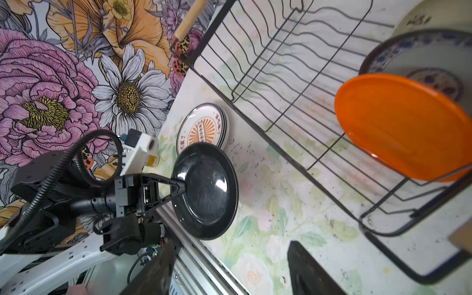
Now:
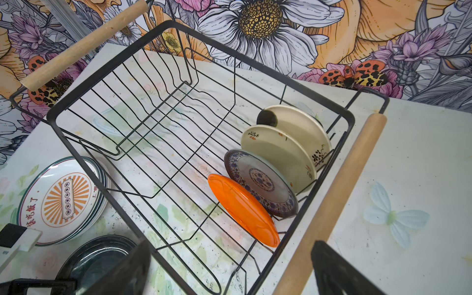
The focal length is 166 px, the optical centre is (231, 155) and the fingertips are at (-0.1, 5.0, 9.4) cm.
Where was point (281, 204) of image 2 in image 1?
out of view
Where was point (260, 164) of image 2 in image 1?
[436, 55]
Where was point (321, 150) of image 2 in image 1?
out of view
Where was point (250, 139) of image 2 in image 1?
[412, 28]
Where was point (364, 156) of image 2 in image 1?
out of view
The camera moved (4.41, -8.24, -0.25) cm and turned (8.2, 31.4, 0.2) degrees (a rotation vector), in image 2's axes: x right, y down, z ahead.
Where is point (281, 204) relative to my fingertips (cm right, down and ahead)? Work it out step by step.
In image 1: out of view, so can't triangulate
Depth ≈ 29.1 cm
Right of the camera ≈ 8.9 cm
Down from the camera ≈ 7.9 cm
From the fingertips = (right, down, depth) - fingertips = (8.9, 7.9, 29.1) - (-0.1, 5.0, 9.4) = (9.0, 2.9, 19.7) cm
If I closed now, would that point be between the fingertips? no
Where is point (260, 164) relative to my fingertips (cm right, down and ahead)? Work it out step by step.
In image 1: (436, 55)
Lens distortion: small
With the camera's turn undone = (436, 55) rotated by (-8.2, -31.4, -0.2) degrees = (285, 111)
Parallax in y = 111 - 164 = -53 px
Pixels from centre = 111 - 155 = -44 px
Depth = (focal length · move down - pixels from centre · move ahead) / parallax = (166 · (-8.24) - (-44) · (-0.25)) / (-53) = (-1367.84 - 11) / (-53) = -1378.84 / (-53) = 26.0 cm
Right of the camera = (x - centre x) · depth / focal length = (260 - 231) · 26.0 / 166 = 4.5 cm
Down from the camera = (y - centre y) · depth / focal length = (164 - 155) · 26.0 / 166 = 1.4 cm
From the fingertips = (right, down, depth) - fingertips = (4.5, 1.4, 26.0) - (-0.1, 5.0, 9.4) = (4.6, -3.6, 16.6) cm
If I closed now, would that point be between the fingertips? no
